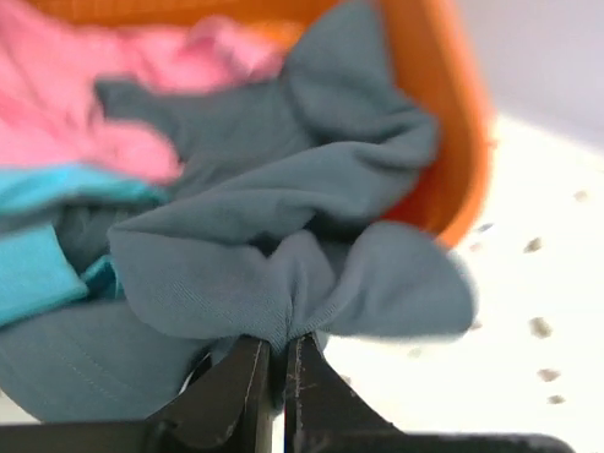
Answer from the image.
<question>The slate-blue t-shirt located at (277, 271) and the surface at (480, 113): which is further from the camera?</question>
<answer>the surface at (480, 113)</answer>
<question>How far away does the pink t-shirt located at (18, 97) sit from the point where this was shot?</question>
<answer>297 mm</answer>
<question>What's the range from the camera to the surface at (9, 127)?</question>
<answer>278 mm</answer>
